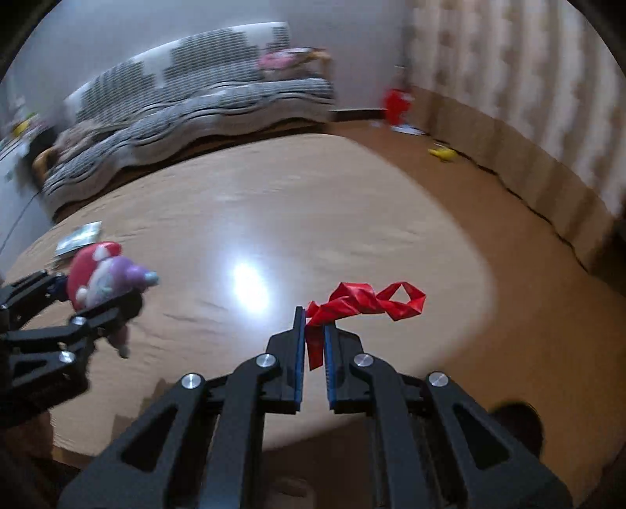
Depth of the surface at [219, 305] from the viewer? Answer in a sentence.
Its depth is about 0.215 m.
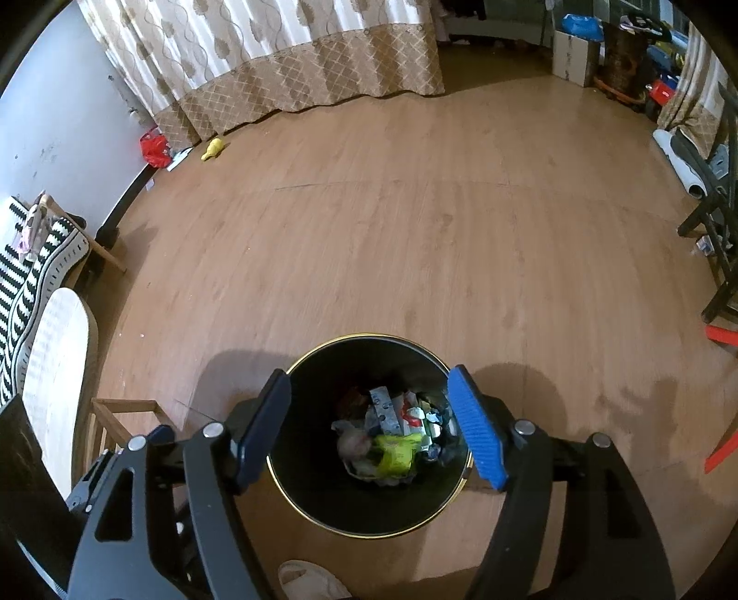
Depth of the surface at [511, 201] from the viewer? Answer in a sentence.
Its depth is about 0.690 m.
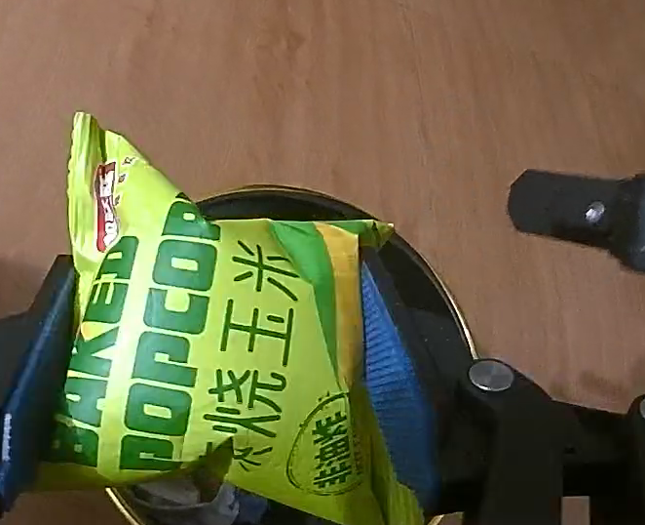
Depth of the surface at [376, 486] from the viewer? Answer in a sentence.
Its depth is about 0.103 m.
